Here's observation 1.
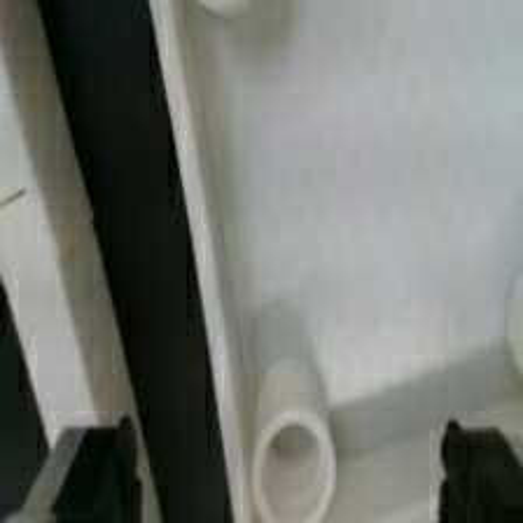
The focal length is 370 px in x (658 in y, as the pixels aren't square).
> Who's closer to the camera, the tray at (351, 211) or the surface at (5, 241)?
The surface at (5, 241).
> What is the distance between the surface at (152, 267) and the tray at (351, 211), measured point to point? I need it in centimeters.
Approximately 8.7 centimeters.
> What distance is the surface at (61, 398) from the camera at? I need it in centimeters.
Approximately 14.0 centimeters.
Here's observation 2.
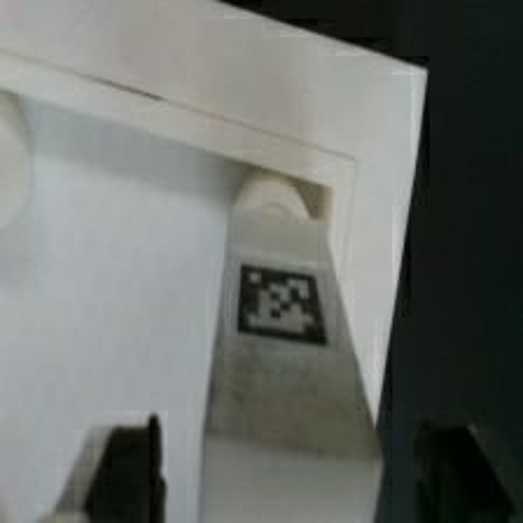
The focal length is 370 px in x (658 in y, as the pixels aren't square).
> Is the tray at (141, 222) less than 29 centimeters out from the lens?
Yes.
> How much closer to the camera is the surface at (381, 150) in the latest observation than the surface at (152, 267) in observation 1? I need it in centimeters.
3.5 centimeters.
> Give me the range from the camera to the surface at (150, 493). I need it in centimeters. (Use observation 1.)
Approximately 16.8 centimeters.
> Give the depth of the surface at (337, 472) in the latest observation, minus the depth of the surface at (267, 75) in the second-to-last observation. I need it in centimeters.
-8.4 centimeters.
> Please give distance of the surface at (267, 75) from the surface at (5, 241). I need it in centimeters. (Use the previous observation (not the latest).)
Approximately 10.1 centimeters.
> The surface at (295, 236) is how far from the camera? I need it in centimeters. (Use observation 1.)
Approximately 15.8 centimeters.
